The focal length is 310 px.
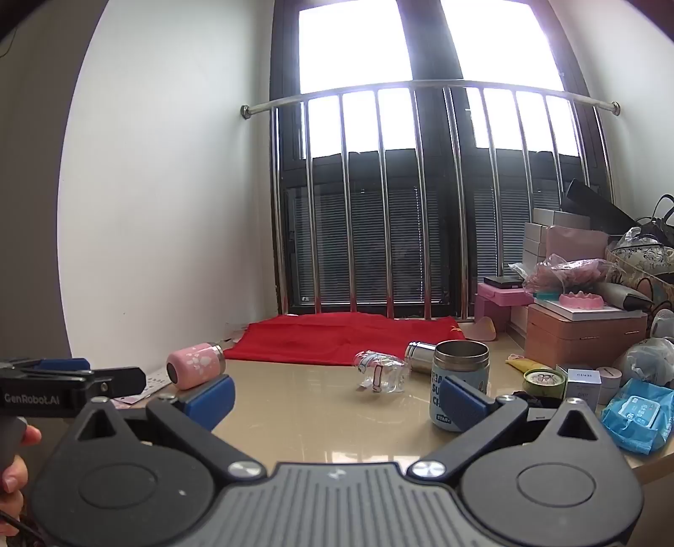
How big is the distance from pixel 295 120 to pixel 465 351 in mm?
1105

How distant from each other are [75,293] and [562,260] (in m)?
0.977

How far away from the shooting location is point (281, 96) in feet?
3.698

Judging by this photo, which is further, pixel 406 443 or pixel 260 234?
pixel 260 234

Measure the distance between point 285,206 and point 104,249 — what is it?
0.740m

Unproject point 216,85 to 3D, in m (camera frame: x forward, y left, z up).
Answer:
(0.841, 0.433, 0.771)

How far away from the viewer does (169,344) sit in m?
0.730

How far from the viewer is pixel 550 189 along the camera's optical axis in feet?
2.906

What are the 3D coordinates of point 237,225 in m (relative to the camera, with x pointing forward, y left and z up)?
(1.062, 0.366, 0.285)

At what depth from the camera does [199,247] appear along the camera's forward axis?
2.824ft

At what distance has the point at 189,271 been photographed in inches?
32.12

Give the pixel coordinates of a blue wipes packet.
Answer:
(636, 415)

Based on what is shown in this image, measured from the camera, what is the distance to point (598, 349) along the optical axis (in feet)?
1.440

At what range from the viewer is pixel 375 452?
36.9cm

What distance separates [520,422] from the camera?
0.245 ft

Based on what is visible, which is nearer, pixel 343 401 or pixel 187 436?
pixel 187 436

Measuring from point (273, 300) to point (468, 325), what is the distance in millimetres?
763

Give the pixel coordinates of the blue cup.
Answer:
[460, 368]

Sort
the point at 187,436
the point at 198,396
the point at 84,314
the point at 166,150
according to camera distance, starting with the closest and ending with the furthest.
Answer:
the point at 187,436
the point at 198,396
the point at 84,314
the point at 166,150
